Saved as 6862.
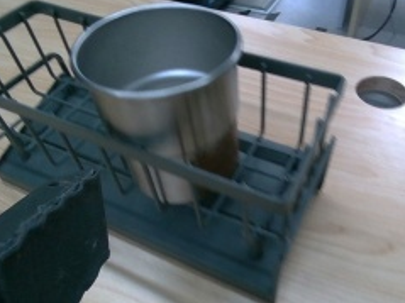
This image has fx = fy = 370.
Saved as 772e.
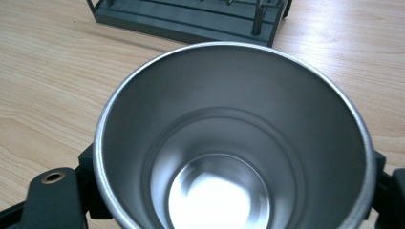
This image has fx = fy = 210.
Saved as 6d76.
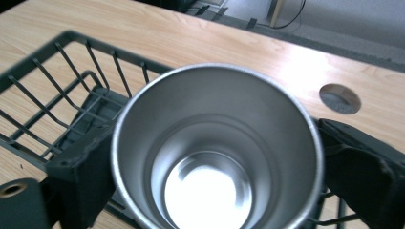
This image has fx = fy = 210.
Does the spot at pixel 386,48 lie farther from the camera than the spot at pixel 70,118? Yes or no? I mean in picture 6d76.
Yes
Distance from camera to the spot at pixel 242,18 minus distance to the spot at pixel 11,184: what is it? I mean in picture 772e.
About 2.8 inches
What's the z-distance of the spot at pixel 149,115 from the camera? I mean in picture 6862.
About 6.5 inches
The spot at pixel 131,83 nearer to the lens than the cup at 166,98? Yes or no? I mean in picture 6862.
No
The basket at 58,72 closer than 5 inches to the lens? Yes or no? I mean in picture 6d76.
No
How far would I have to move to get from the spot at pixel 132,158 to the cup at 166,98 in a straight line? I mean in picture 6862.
About 1.5 inches
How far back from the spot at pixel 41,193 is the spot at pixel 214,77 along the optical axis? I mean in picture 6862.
About 3.2 inches
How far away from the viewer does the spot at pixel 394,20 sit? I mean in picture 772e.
About 9.4 inches
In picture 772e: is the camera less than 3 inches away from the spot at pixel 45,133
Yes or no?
No
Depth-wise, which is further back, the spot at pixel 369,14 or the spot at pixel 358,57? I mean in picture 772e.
The spot at pixel 369,14
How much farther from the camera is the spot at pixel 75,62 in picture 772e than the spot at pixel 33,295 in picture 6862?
6.2 inches
